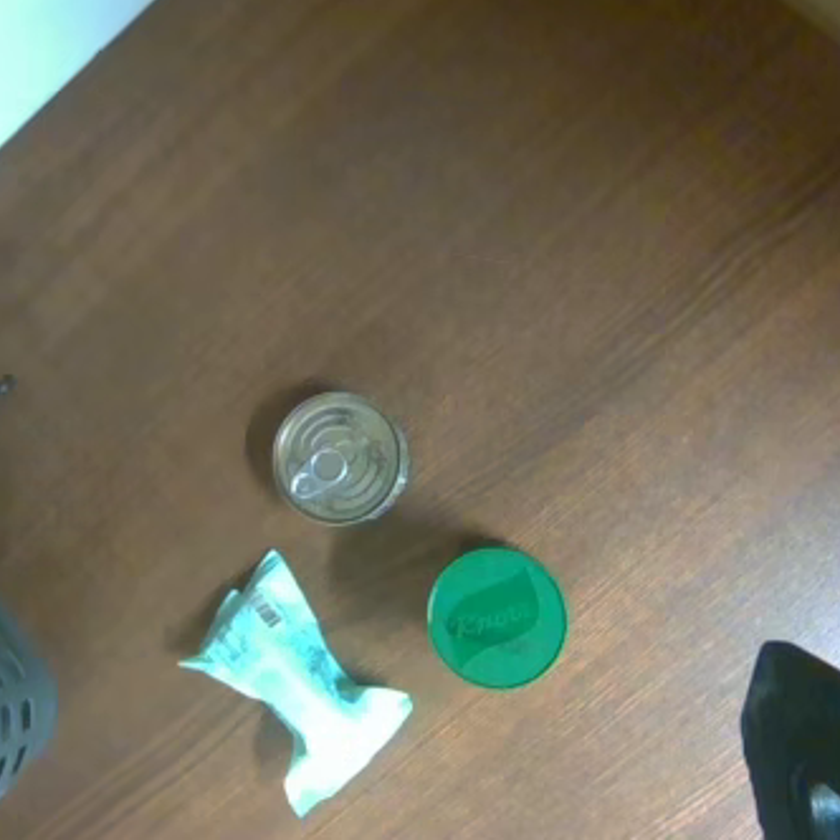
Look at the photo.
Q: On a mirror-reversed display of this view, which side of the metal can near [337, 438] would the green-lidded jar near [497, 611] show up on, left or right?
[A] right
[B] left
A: B
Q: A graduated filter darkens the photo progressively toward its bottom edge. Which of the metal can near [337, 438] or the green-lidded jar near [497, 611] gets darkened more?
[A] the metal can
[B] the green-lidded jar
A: B
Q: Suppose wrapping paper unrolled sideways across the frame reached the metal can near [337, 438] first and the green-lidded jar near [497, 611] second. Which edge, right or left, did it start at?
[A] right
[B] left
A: B
